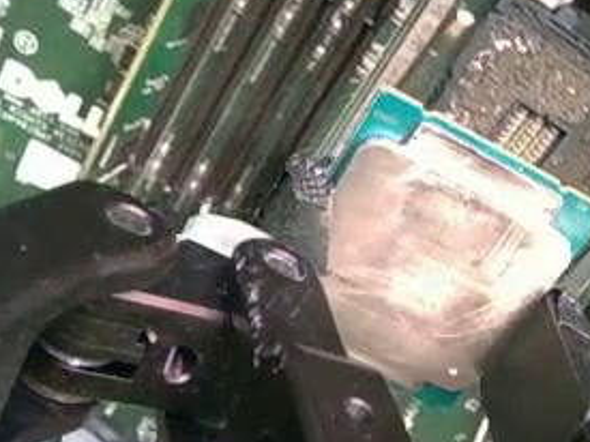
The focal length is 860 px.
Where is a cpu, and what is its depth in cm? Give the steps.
Location: (425, 256)
Edge pixels: (328, 196), (523, 305)
Apparent size = sqrt((523 - 328)^2 + (305 - 196)^2) = 223 px
Physical size: about 4.0 cm
Depth = focal length * physical size / apparent size = 860 * 4.0 / 223 = 15.4 cm
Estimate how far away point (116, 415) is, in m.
0.257
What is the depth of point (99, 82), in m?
0.200
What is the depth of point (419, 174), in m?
0.137
